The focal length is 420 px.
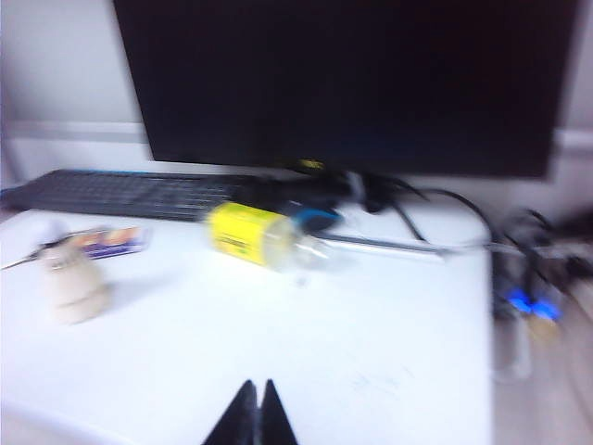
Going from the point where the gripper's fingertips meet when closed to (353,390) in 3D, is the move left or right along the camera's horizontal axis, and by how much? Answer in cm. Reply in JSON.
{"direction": "right", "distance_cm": 5.1}

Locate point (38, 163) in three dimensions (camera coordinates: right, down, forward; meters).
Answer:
(-0.546, -0.119, 0.878)

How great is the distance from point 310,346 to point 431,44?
32.0cm

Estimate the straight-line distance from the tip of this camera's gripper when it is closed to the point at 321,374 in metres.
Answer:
0.280

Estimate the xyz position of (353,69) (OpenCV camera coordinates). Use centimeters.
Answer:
(5.7, -16.8, 46.8)

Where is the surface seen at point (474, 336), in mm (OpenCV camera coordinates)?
(155, 104, 379)

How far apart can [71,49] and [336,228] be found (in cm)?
57.0

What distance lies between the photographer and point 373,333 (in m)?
0.395

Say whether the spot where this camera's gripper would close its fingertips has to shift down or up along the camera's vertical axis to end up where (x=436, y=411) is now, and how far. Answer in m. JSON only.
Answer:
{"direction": "down", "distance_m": 0.105}

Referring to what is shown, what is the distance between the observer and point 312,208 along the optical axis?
0.552 meters

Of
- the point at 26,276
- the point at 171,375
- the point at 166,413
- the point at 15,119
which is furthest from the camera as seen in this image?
the point at 15,119

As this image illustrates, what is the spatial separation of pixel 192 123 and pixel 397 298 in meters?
0.363

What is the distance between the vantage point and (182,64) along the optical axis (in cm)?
55.0

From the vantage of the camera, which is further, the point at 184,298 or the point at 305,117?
the point at 305,117

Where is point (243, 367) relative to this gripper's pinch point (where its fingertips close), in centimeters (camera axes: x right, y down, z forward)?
(-4.3, 9.2, 27.8)

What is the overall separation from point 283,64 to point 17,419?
18.43 inches

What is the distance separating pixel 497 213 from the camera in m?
0.583

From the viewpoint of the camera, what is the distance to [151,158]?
2.132 ft

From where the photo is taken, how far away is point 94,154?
2.669 feet

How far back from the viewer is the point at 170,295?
0.480m

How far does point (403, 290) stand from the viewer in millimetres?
446

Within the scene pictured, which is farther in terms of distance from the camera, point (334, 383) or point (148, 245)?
point (148, 245)

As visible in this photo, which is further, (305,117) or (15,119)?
(15,119)

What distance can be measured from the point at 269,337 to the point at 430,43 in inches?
13.13

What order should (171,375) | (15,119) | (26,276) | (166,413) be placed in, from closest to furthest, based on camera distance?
(166,413) < (171,375) < (26,276) < (15,119)

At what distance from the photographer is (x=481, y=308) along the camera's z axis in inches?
16.18

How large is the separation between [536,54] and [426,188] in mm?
242
